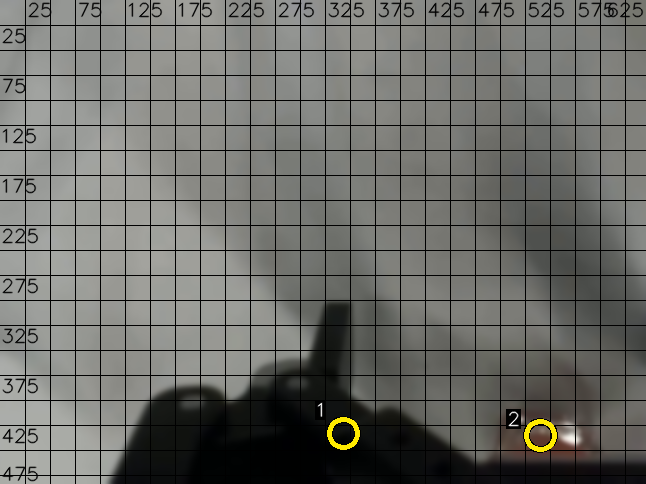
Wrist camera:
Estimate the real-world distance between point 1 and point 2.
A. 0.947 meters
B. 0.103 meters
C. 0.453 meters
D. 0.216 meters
B
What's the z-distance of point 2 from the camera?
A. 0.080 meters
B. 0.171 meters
B
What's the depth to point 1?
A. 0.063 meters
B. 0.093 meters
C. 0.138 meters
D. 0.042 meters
B
